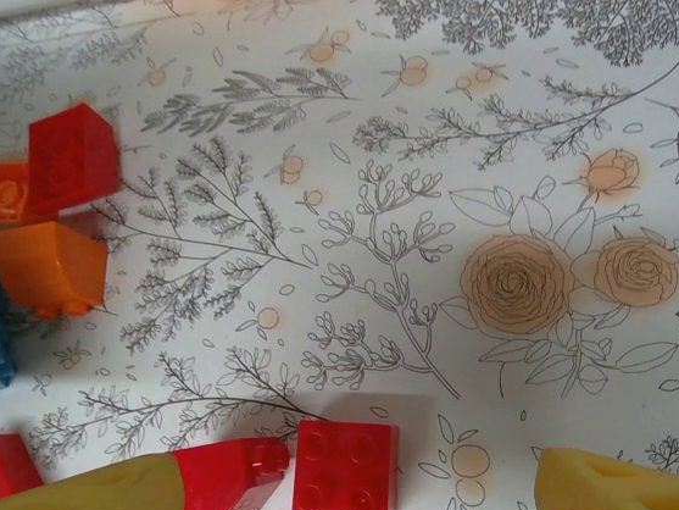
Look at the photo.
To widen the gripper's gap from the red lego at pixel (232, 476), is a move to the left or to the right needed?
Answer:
Right
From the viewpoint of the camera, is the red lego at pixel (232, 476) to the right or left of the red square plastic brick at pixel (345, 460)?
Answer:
Left
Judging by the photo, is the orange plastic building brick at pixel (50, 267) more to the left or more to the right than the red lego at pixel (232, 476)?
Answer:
Left
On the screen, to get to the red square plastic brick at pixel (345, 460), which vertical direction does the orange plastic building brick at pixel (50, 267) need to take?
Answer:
Down
